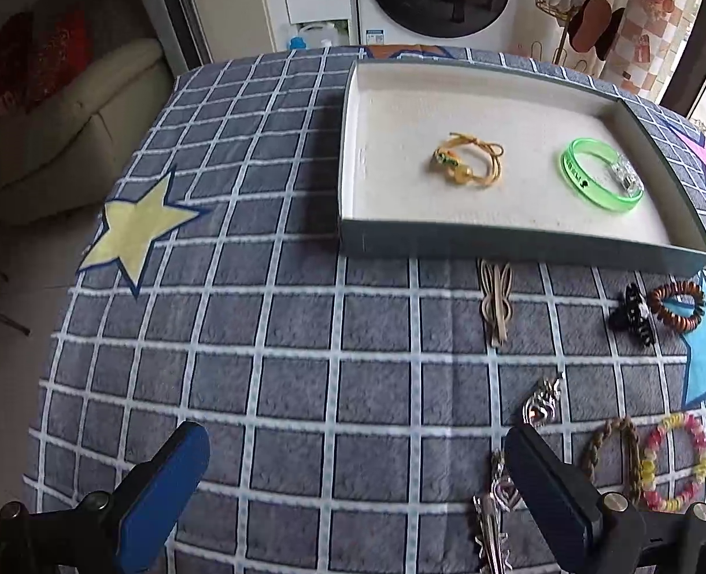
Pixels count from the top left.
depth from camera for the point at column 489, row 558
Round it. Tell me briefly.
Looks like 13 centimetres.

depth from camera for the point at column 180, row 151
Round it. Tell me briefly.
Looks like 30 centimetres.

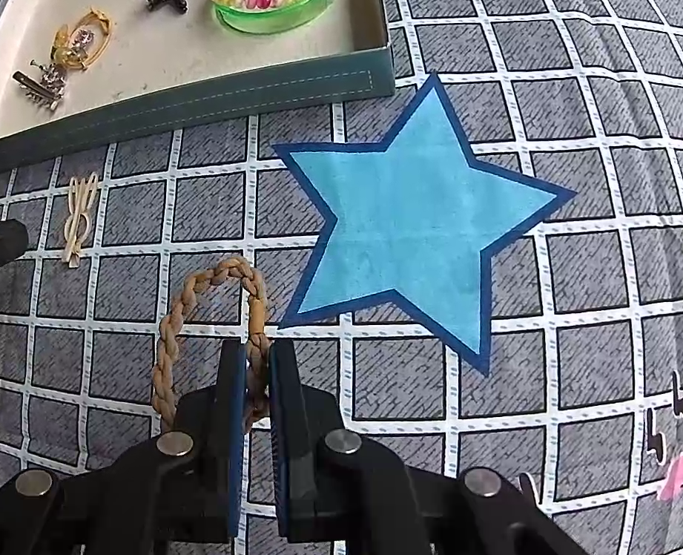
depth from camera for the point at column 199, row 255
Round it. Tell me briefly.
Looks like 21 centimetres.

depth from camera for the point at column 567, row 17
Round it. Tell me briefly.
Looks like 20 centimetres.

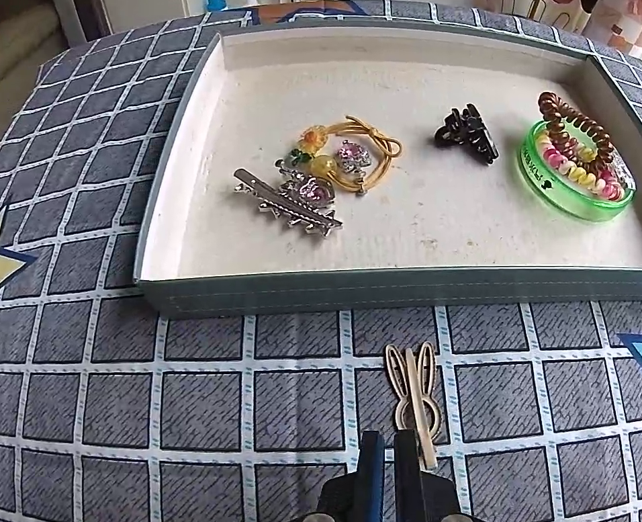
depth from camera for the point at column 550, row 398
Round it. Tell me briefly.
Looks like 16 centimetres.

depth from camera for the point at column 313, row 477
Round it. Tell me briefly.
Looks like 15 centimetres.

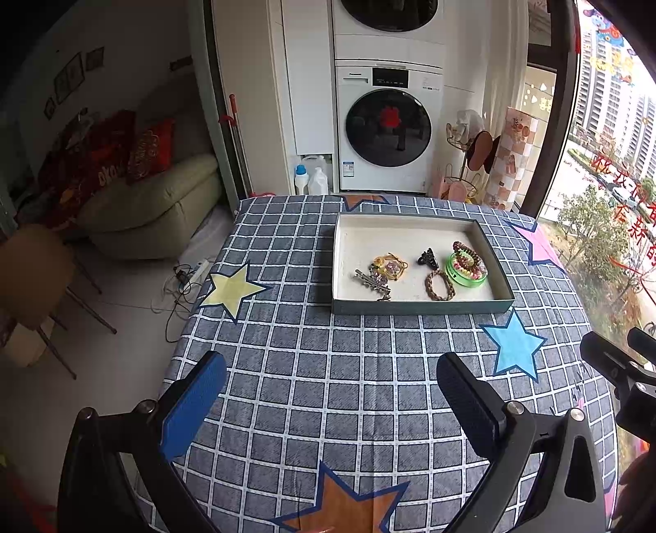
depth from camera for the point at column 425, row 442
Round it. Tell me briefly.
Looks like 24 centimetres.

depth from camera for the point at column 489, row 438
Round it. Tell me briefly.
Looks like 6 centimetres.

